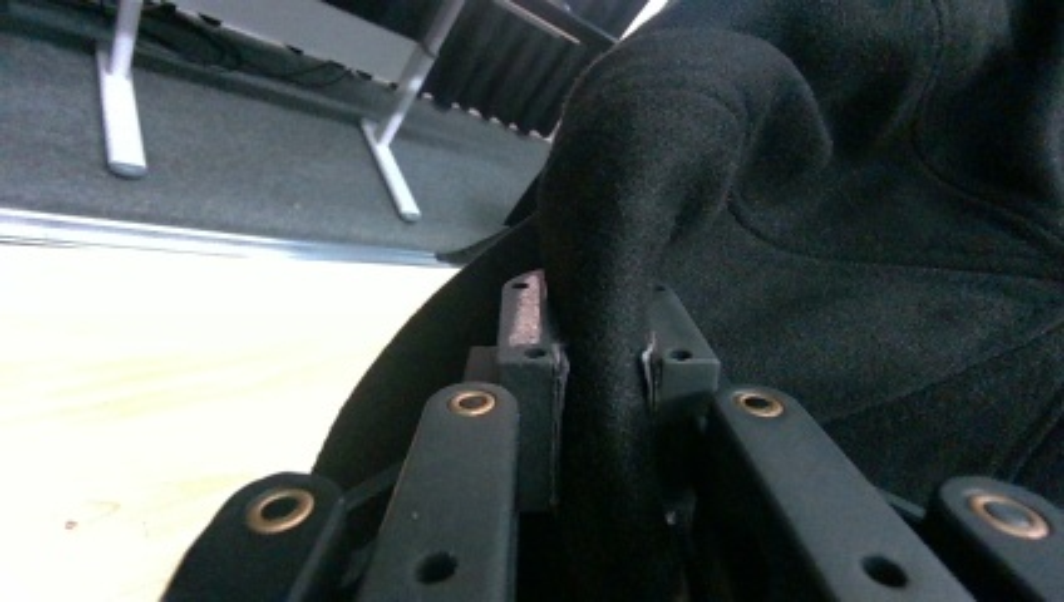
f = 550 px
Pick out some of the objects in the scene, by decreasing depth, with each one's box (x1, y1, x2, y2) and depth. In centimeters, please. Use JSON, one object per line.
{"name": "black curtain", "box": [326, 0, 647, 135], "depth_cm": 242.9}
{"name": "white metal-legged desk", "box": [98, 0, 464, 221], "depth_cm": 156.8}

